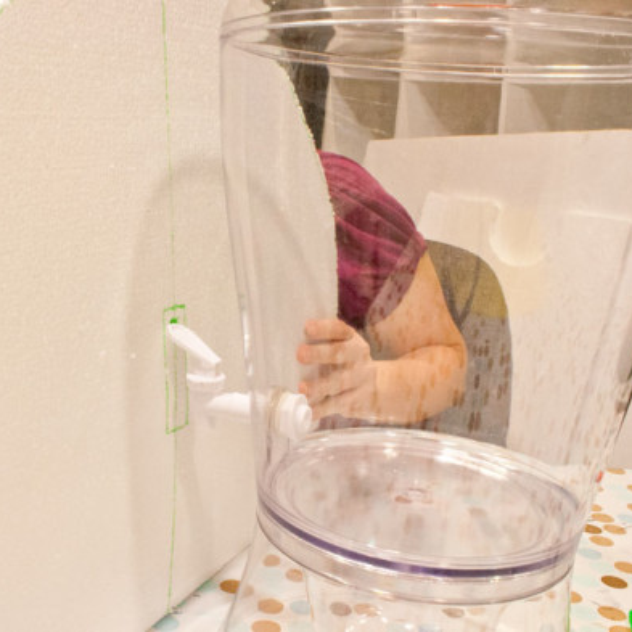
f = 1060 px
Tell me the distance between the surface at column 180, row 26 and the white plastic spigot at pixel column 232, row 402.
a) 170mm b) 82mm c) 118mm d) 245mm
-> d) 245mm
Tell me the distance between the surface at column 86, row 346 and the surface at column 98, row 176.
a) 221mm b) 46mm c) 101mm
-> c) 101mm
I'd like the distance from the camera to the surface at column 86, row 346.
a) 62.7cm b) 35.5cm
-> a) 62.7cm
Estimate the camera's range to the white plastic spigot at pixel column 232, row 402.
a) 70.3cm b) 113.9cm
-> a) 70.3cm
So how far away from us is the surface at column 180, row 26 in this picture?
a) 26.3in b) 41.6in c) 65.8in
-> a) 26.3in
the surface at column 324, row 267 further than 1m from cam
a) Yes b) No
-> b) No
